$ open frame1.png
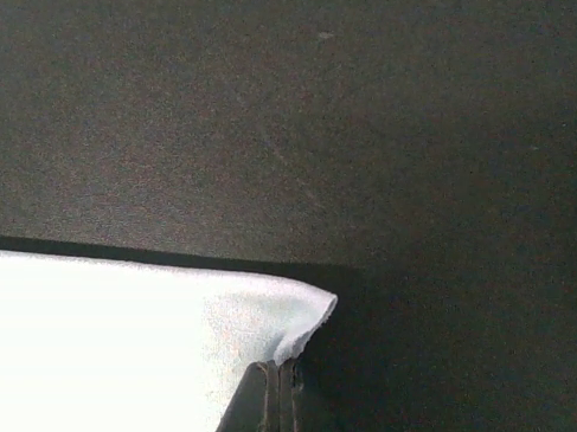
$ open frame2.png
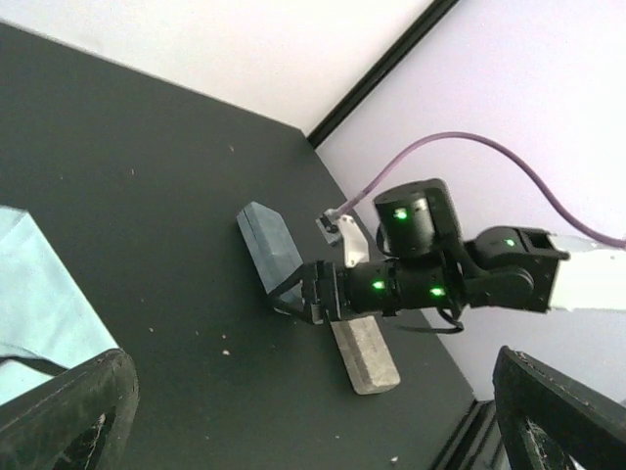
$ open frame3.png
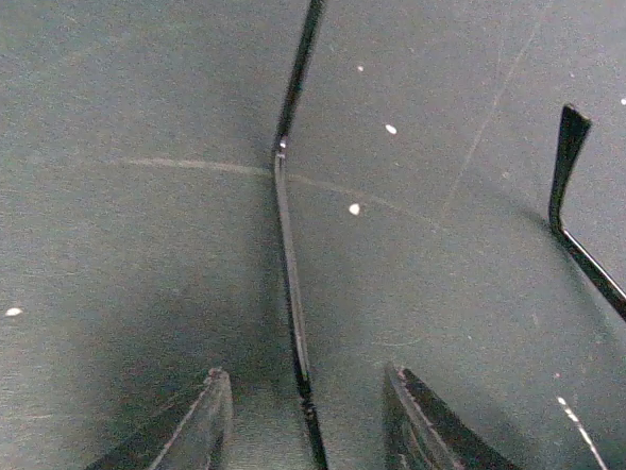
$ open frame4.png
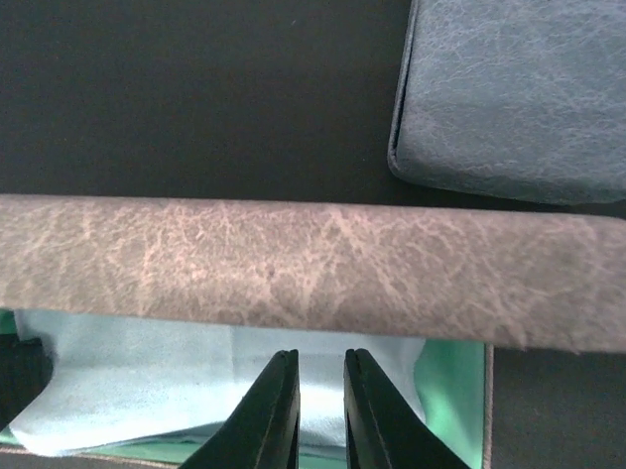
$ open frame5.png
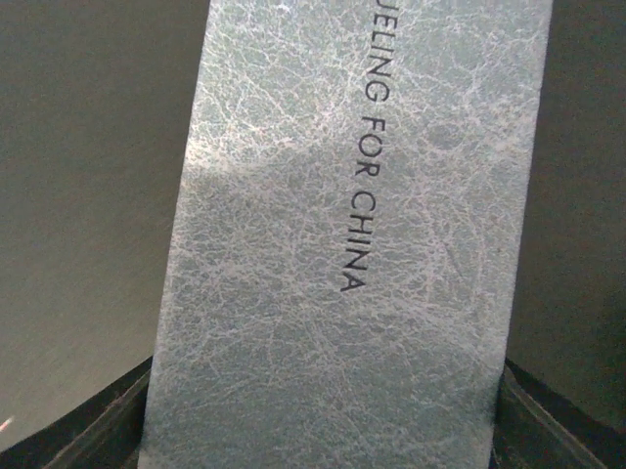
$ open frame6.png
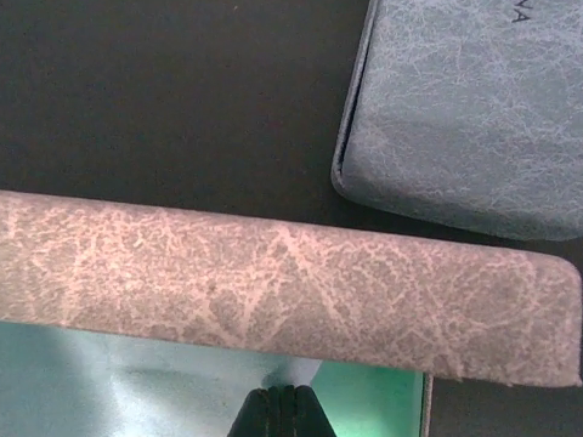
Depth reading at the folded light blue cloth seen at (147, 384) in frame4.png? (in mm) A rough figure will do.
around 125 mm
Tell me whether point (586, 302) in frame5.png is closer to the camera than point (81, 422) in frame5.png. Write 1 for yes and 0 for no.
0
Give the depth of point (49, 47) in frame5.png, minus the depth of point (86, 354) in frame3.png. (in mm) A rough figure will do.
30 mm
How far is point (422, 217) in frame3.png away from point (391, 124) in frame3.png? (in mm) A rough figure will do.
around 28 mm
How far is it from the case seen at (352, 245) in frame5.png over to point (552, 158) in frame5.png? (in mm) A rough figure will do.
around 72 mm
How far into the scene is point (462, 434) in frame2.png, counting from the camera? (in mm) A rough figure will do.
around 615 mm
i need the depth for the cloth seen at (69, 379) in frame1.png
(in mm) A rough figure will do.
around 101 mm
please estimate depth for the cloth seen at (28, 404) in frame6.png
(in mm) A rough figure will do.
around 102 mm
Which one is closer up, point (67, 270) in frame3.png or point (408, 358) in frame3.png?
point (67, 270) in frame3.png
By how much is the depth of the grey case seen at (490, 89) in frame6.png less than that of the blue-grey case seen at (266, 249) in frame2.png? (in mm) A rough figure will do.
386 mm
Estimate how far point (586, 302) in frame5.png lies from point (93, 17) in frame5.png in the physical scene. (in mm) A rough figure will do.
around 168 mm
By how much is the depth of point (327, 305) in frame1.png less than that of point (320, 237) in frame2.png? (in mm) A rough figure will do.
596 mm
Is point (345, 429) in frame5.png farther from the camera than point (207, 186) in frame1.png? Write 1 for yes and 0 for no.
0
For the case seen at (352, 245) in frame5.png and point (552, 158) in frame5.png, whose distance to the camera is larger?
point (552, 158) in frame5.png
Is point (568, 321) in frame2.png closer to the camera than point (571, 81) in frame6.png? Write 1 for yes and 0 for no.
0
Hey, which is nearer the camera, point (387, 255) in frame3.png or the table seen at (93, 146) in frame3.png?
the table seen at (93, 146) in frame3.png
